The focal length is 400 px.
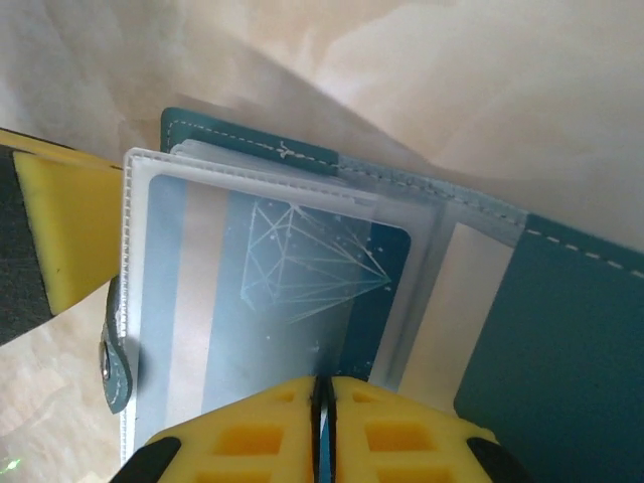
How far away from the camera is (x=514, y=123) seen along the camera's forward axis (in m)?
0.073

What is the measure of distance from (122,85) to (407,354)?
0.115m

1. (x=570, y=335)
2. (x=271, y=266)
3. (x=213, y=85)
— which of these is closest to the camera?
(x=570, y=335)

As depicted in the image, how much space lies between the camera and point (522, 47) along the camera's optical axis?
0.070m

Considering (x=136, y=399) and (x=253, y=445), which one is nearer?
(x=253, y=445)

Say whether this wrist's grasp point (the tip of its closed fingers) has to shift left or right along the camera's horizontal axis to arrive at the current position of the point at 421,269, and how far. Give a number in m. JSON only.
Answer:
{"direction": "right", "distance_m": 0.020}

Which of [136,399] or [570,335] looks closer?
[570,335]

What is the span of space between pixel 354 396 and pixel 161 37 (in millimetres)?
107

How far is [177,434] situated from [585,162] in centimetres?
8.4

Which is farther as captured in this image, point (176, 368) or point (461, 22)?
point (176, 368)

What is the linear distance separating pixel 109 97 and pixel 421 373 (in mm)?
125

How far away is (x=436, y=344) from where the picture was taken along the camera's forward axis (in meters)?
0.086

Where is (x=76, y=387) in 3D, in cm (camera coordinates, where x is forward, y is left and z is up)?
(18.5, 11.6, -6.7)

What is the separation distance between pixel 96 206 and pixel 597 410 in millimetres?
104

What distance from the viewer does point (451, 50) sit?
0.247 feet

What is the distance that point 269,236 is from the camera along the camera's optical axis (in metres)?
0.082

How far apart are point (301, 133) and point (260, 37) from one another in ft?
0.082

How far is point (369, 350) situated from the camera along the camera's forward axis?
3.42 inches

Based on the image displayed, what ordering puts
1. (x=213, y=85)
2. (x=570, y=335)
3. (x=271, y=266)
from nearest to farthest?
1. (x=570, y=335)
2. (x=271, y=266)
3. (x=213, y=85)

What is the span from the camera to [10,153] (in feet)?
0.247

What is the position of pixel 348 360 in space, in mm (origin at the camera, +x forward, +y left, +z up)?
(88, -6, -25)

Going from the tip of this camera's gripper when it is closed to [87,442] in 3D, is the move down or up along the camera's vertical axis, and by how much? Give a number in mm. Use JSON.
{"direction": "down", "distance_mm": 61}

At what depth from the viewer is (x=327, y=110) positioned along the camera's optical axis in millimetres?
91

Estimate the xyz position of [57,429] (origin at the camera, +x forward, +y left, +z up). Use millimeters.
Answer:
(207, 140, -97)

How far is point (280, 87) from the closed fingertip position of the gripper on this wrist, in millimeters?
74

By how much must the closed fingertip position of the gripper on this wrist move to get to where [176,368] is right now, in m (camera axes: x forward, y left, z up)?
(0.002, 0.036, 0.006)

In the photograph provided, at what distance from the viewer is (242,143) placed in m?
0.099
